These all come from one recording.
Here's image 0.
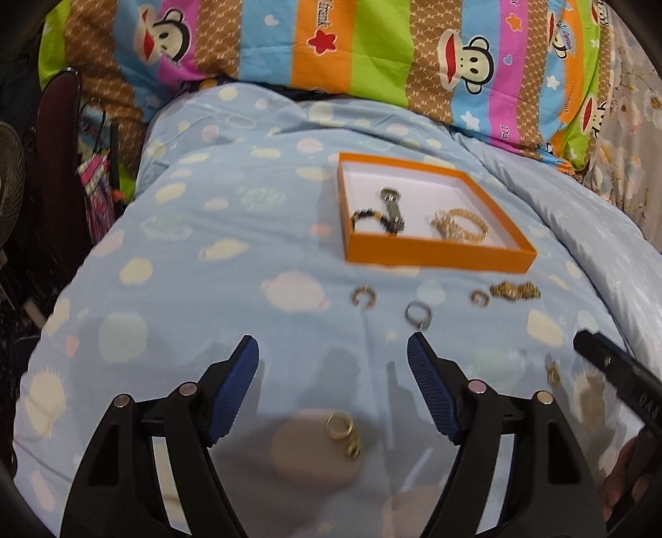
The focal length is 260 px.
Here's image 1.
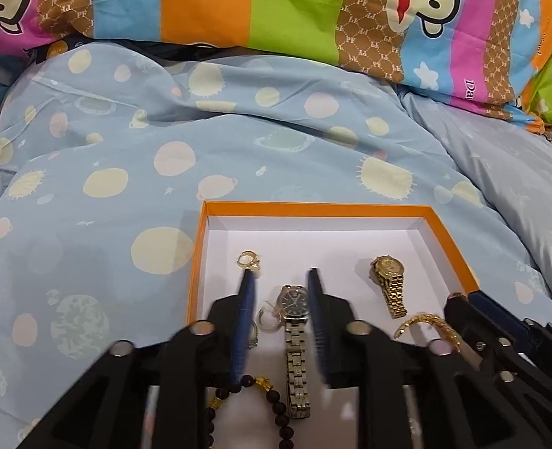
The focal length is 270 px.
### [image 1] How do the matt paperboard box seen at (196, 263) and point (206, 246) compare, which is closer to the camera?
The matt paperboard box seen at (196, 263).

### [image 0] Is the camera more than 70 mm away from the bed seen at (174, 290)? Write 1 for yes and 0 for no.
1

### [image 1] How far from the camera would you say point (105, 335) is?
145 mm.

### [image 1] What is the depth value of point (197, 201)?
240 mm.

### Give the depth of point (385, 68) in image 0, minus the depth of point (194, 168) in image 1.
190 mm.

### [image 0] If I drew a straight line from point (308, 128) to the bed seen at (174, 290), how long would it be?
425 mm.

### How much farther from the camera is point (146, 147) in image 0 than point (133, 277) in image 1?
254 mm.

